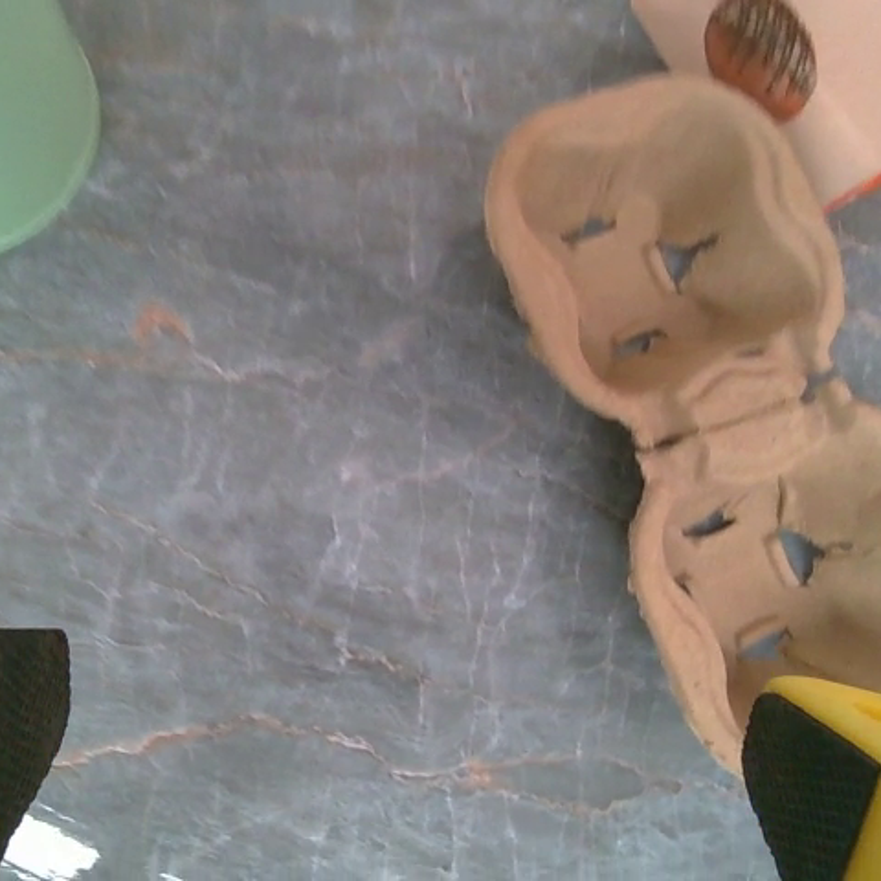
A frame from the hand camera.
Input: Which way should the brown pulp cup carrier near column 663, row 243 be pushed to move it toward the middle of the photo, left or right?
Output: Left.
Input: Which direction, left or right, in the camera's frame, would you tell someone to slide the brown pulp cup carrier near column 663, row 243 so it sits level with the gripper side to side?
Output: Left.
